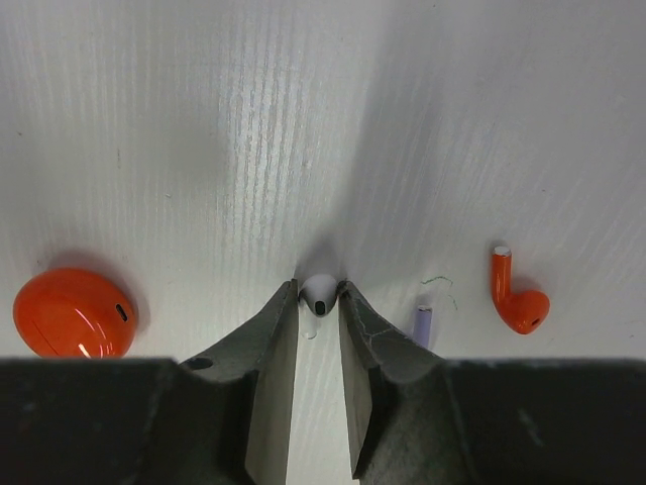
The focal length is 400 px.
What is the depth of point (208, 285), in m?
0.161
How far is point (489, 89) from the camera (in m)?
0.111
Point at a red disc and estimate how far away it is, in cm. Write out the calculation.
Location: (71, 312)
Edges: (13, 313), (134, 313)
Apparent span = 134 - 13 = 121 px
True span ~ 4.7 cm
Distance from the camera = focal length * true span / apparent span = 400 * 4.7 / 121 = 15.5 cm
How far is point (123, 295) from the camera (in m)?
0.168
